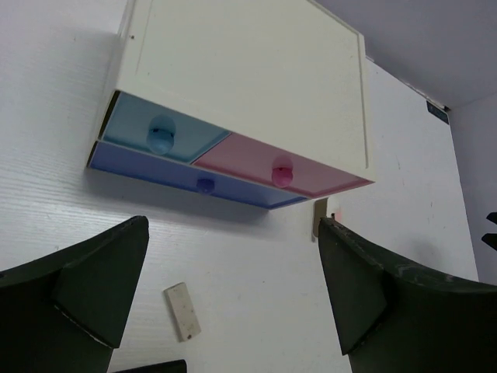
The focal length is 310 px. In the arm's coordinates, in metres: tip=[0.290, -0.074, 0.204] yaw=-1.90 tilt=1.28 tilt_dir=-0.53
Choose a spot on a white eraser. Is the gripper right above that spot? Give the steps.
White eraser: pixel (182, 311)
Where the gripper would land: (128, 259)
Offset right in the image ≈ 0.057 m
Offset up in the image ≈ -0.048 m
Image right, in the arm's axes = (cos(yaw), sin(yaw)) = (cos(-1.90), sin(-1.90)) = (-0.323, -0.946)
Image up, in the arm's axes = (-sin(yaw), cos(yaw)) = (0.946, -0.323)
Move = offset right · image right + offset up · image up = 0.057 · (-0.323, -0.946) + (-0.048) · (0.946, -0.323) = (-0.064, -0.038) m
New position = tip + move = (0.290, -0.074) + (-0.064, -0.038) = (0.226, -0.112) m
Length of the move = √((-0.064)² + (-0.038)²) = 0.074 m
Lined up (within 0.02 m)? 0.074 ≥ 0.02, so no
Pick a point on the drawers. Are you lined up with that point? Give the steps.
Drawers: pixel (279, 172)
Where the gripper would land: (128, 259)
Offset right in the image ≈ 0.090 m
Offset up in the image ≈ 0.071 m
Image right, in the arm's axes = (cos(yaw), sin(yaw)) = (cos(-1.90), sin(-1.90)) = (-0.323, -0.946)
Image up, in the arm's axes = (-sin(yaw), cos(yaw)) = (0.946, -0.323)
Move = offset right · image right + offset up · image up = 0.090 · (-0.323, -0.946) + 0.071 · (0.946, -0.323) = (0.038, -0.108) m
New position = tip + move = (0.290, -0.074) + (0.038, -0.108) = (0.328, -0.182) m
Length of the move = √(0.038² + (-0.108)²) = 0.114 m
Lined up (within 0.02 m)? 0.114 ≥ 0.02, so no
